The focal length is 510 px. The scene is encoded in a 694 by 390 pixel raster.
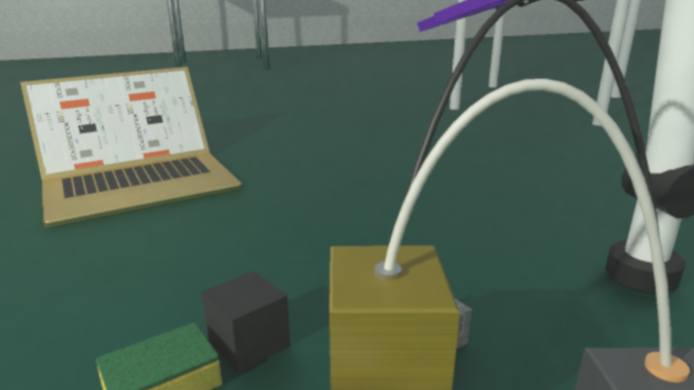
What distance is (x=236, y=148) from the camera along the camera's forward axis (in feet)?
3.83

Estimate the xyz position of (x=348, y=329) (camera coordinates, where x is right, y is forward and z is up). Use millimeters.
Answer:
(1, 339, -91)

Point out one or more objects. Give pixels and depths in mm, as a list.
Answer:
- laptop [120,144]: 1023 mm
- block [246,319]: 473 mm
- sponge [158,374]: 432 mm

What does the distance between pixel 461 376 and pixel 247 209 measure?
47.6 centimetres

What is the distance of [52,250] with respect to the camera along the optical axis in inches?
27.97

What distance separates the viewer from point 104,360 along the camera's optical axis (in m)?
0.45

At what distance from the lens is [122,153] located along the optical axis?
102.1 centimetres

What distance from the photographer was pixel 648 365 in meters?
0.41

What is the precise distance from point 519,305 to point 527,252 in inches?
5.24

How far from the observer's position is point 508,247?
0.72 metres

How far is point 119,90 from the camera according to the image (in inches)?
41.22

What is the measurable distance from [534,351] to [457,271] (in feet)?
0.53

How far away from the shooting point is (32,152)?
114.9cm

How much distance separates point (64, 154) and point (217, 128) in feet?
1.40

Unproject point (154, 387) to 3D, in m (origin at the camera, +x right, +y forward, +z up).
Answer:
(-0.167, 0.426, -0.167)
